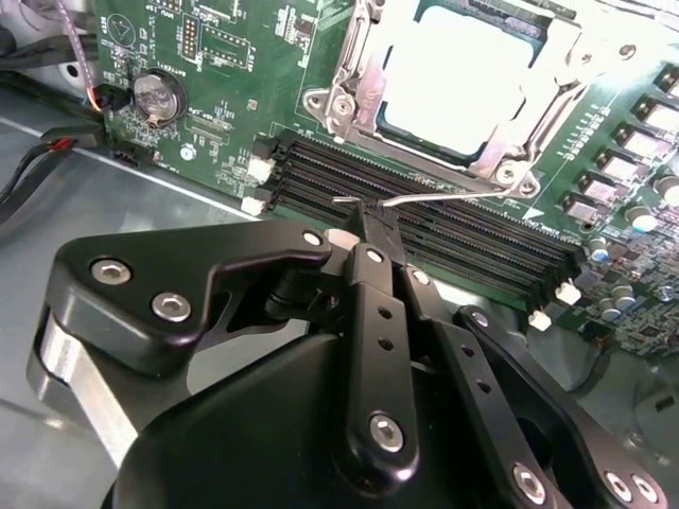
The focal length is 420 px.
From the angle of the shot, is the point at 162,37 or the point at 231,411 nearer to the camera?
the point at 231,411

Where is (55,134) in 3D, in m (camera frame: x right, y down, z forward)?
(-0.131, -0.055, 0.192)

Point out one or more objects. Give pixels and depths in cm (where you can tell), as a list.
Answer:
- cpu cover (361, 48): 14.8 cm
- thin wire locking lever (446, 197)

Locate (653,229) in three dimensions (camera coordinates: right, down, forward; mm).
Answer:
(129, -9, 170)

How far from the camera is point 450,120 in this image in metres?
0.15

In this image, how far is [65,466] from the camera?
0.11 metres

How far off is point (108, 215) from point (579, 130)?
0.20 metres

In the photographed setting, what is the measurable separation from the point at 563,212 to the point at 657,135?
0.136ft

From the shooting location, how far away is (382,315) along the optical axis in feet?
0.31

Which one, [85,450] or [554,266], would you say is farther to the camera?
[554,266]

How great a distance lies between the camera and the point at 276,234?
0.11 meters

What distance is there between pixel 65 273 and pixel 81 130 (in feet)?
0.52

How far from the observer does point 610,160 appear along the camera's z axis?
0.495ft

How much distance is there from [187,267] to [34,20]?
0.19m

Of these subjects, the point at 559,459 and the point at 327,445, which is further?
the point at 559,459

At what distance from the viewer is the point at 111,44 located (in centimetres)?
17.5

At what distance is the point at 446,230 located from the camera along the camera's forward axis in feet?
0.63

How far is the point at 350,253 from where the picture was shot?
12.0cm
